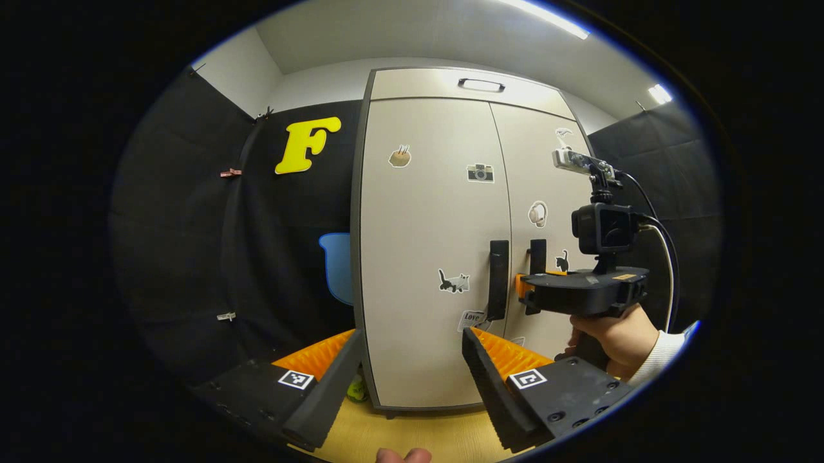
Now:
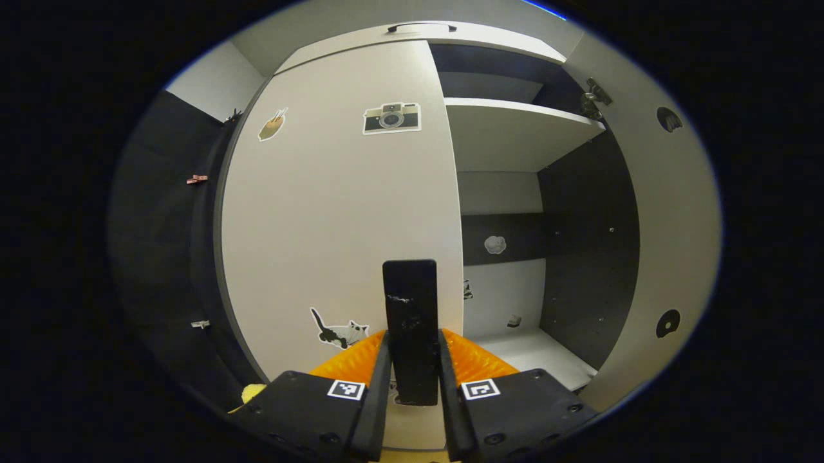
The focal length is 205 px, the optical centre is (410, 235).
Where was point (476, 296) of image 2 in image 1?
hidden
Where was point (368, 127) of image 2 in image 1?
[469, 177]
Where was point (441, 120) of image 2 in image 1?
[503, 178]
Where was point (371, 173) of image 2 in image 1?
[474, 204]
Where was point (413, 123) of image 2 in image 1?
[490, 178]
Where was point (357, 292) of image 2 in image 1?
[466, 259]
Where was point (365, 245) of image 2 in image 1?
[472, 236]
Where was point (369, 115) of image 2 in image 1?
[469, 169]
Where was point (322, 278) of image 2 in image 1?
[448, 252]
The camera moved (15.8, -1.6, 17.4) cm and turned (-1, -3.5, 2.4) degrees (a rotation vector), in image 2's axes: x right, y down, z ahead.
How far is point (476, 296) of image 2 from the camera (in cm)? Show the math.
Same point in image 1: hidden, so can't triangulate
Estimated depth ≈ 45.1 cm
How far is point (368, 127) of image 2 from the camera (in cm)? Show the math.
Same point in image 1: (469, 177)
Lens distortion: too large to triangulate
Estimated depth ≈ 15.6 cm
